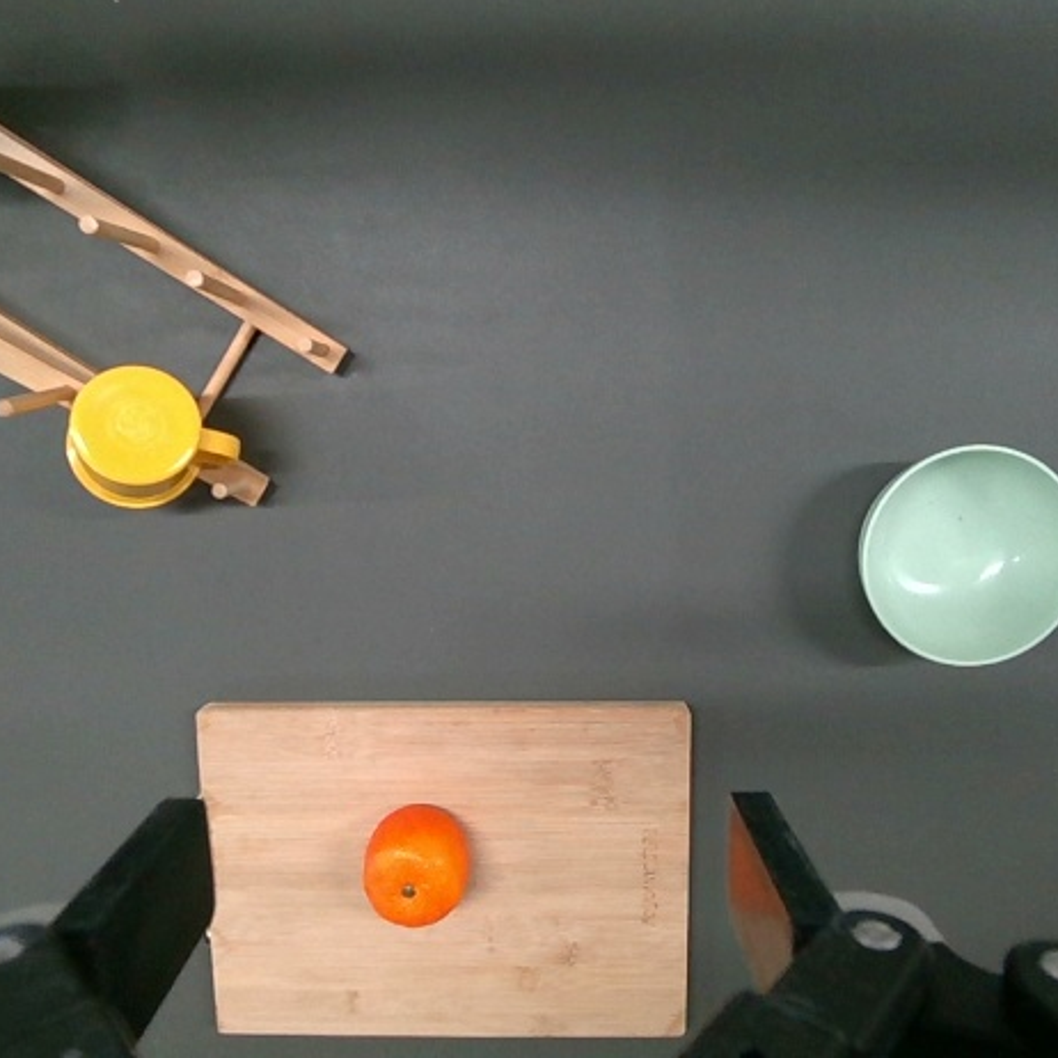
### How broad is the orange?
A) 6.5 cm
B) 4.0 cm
A

